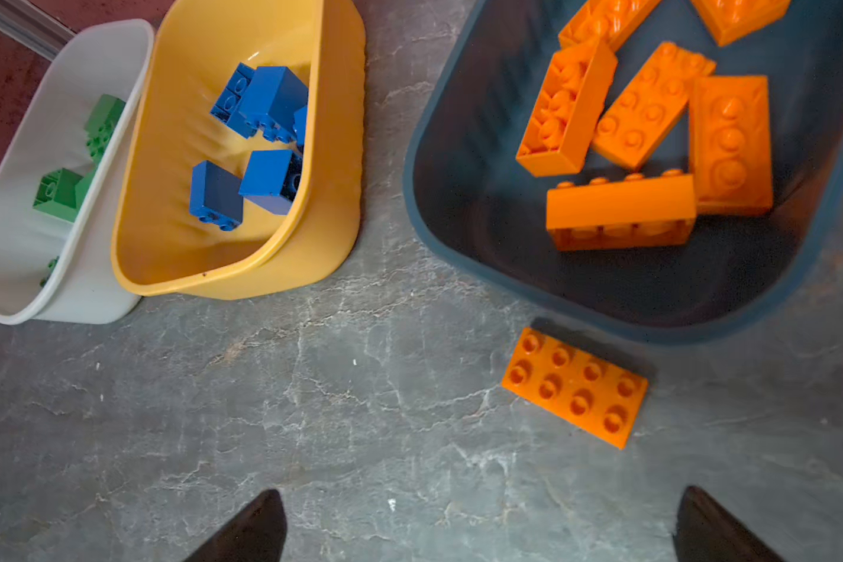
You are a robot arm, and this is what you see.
The vertical direction in the image that takes the gripper away from the yellow tub at (x=266, y=10) is down.
The orange brick at (x=554, y=375) lies, in relation to the yellow tub at (x=266, y=10), on the right side of it in the image.
the depth move for the orange brick at (x=554, y=375) to reach the yellow tub at (x=266, y=10), relative to the camera, is farther
Looking at the image, the blue brick at (x=215, y=200) is positioned relative to the yellow tub at (x=266, y=10) in this vertical direction: down.
To place the orange brick at (x=554, y=375) at the blue brick at (x=215, y=200), the robot would have to move it horizontally to the left in the image.
The orange brick at (x=554, y=375) is the target; the vertical direction the yellow tub at (x=266, y=10) needs to travel in the image is down.
the orange brick at (x=554, y=375) is the destination; in depth from the camera, the blue brick at (x=215, y=200) goes closer
